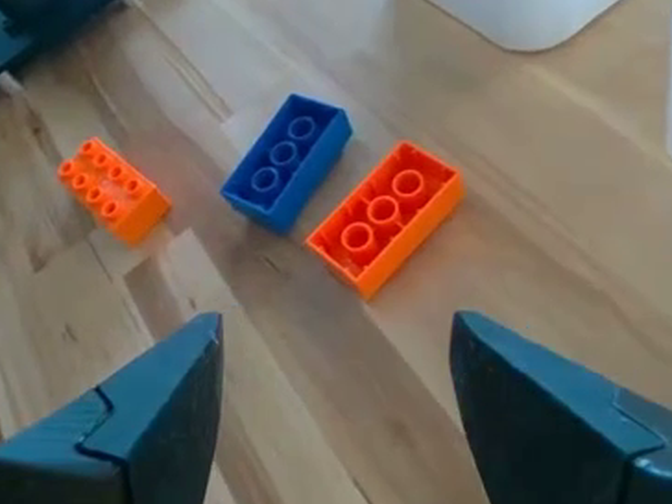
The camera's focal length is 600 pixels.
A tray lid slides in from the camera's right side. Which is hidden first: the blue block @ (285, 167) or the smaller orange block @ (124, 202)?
the blue block
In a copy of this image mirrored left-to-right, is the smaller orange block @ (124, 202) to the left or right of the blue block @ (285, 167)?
right
